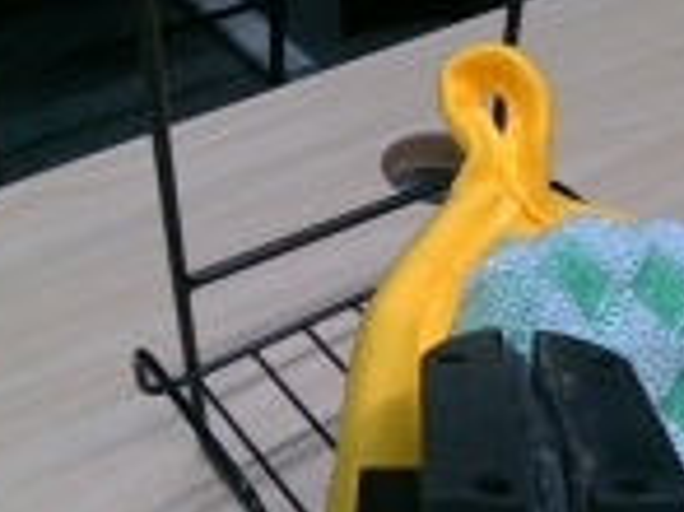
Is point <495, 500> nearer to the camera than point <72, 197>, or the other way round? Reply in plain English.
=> That's point <495, 500>.
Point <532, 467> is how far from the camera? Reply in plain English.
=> It's 3 in away.
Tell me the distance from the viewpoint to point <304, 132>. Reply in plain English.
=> Roughly 17 in from the viewpoint.
